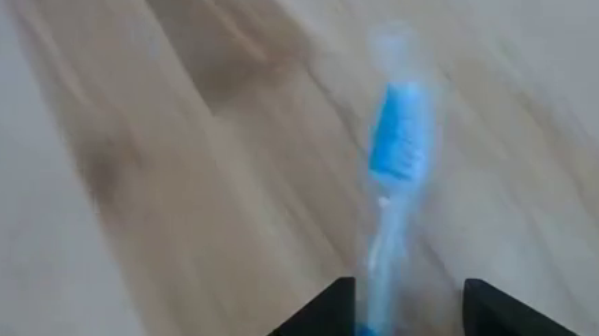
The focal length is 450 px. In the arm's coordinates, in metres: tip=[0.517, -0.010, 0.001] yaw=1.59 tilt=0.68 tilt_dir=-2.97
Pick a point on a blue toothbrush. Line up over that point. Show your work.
Blue toothbrush: pixel (389, 232)
Spot straight below the gripper: (410, 299)
Offset right in the image: about -0.006 m
Offset up in the image: about 0.017 m
Image right, in the arm's axes = (cos(yaw), sin(yaw)) = (cos(1.59), sin(1.59)) = (-0.019, 1.000)
Image up, in the arm's axes = (-sin(yaw), cos(yaw)) = (-1.000, -0.019)
Move = offset right * image right + offset up * image up = -0.006 * (-0.019, 1.000) + 0.017 * (-1.000, -0.019) = (-0.017, -0.006) m
Goal = tip + move = (0.517, -0.010) + (-0.017, -0.006) = (0.500, -0.016) m
Length of the move = sqrt((-0.017)^2 + (-0.006)^2) = 0.018 m
Lined up before moving (within 0.02 m)? 0.018 < 0.02, so yes
